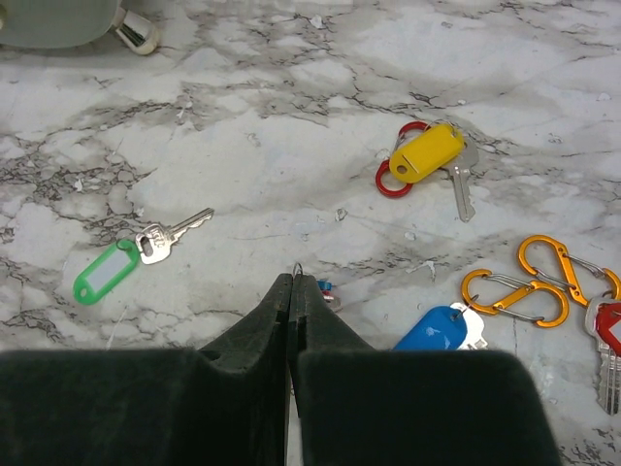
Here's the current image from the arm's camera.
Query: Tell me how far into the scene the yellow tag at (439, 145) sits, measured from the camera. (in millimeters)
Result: 218 millimeters
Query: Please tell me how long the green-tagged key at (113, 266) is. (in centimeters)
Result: 4.9 centimeters
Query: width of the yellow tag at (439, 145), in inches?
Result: 0.8 inches
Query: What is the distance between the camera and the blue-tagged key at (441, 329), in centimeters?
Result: 19.2 centimeters
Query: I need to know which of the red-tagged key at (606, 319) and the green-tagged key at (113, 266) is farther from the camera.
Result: the green-tagged key
